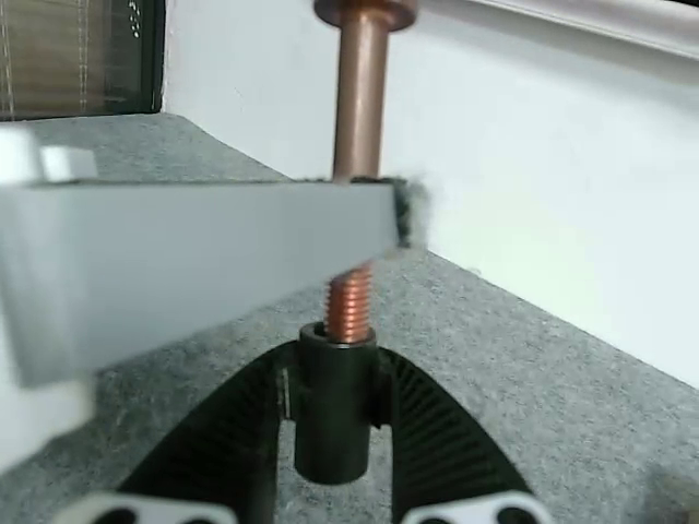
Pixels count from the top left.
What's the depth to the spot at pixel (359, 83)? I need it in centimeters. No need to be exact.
10
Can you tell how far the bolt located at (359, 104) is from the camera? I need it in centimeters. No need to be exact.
10
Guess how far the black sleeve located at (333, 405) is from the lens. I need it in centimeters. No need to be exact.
11
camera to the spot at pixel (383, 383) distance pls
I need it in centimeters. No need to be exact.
12
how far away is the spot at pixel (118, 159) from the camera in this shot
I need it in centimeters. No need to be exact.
55
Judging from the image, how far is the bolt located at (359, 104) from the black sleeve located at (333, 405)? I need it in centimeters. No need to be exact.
7
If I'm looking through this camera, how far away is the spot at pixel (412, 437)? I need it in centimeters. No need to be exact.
10
